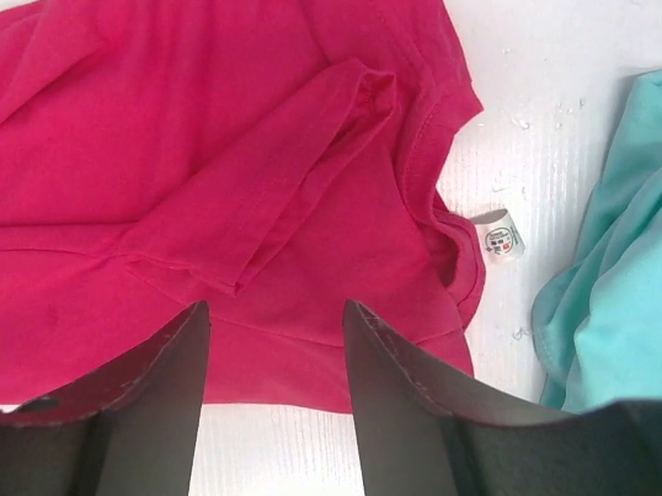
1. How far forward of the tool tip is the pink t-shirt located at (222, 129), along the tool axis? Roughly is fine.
Around 0.14 metres
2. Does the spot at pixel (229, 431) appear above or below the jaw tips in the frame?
Below
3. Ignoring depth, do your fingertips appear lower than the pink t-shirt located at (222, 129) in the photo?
Yes
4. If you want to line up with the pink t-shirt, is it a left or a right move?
Left
